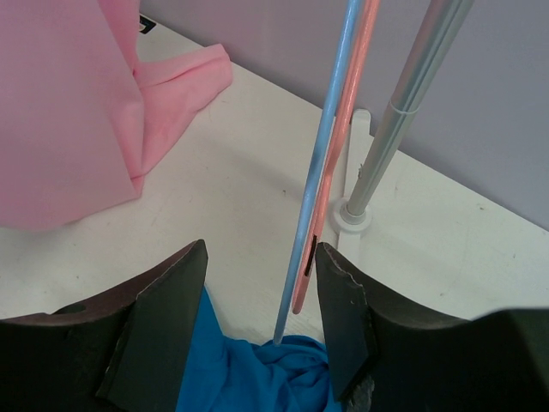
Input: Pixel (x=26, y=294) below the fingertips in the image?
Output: yes
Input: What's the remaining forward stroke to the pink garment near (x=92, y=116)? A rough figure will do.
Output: approx. 0.24 meters
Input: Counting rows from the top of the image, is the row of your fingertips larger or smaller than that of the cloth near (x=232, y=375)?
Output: smaller
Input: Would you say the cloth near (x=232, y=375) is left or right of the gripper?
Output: left
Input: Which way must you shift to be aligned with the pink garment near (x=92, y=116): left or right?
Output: left
